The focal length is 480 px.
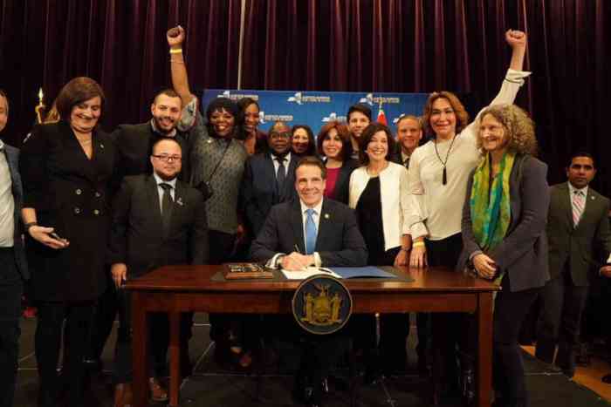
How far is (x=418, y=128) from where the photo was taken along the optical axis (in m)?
3.45

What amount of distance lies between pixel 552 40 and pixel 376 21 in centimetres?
202

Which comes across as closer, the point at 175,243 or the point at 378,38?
the point at 175,243

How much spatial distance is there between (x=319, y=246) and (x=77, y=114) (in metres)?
1.42

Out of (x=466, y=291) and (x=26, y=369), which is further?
(x=26, y=369)

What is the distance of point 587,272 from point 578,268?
119 mm

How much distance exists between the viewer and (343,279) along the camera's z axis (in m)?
2.13

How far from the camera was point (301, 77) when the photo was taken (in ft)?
17.7

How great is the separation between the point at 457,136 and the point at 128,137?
6.43 feet

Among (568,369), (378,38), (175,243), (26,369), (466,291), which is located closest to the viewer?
(466,291)

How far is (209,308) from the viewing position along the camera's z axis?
6.59 feet

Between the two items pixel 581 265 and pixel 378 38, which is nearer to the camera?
pixel 581 265

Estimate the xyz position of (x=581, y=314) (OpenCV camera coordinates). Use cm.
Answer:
(261, 105, 450)

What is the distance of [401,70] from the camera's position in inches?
214

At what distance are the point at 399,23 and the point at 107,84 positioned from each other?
3.34m

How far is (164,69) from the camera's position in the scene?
5352 millimetres

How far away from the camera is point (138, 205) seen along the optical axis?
2.53 meters

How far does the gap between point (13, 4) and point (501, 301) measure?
5.90 m

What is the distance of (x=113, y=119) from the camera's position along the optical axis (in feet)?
17.4

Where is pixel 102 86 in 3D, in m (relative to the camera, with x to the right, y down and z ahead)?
(-2.25, -1.30, 5.28)

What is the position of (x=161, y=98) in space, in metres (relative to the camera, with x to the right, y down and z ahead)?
(-0.85, -0.62, 2.81)

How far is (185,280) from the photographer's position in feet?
6.98

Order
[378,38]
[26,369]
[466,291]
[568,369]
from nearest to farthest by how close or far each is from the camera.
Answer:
1. [466,291]
2. [26,369]
3. [568,369]
4. [378,38]
